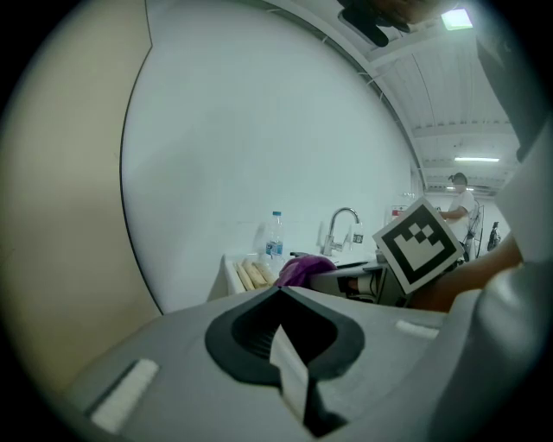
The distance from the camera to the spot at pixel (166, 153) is 33cm.
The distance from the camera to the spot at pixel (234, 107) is 41cm.
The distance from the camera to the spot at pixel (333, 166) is 70cm.
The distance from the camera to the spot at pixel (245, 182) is 48cm.
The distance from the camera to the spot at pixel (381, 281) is 10cm.
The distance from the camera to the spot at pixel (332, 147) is 68cm.
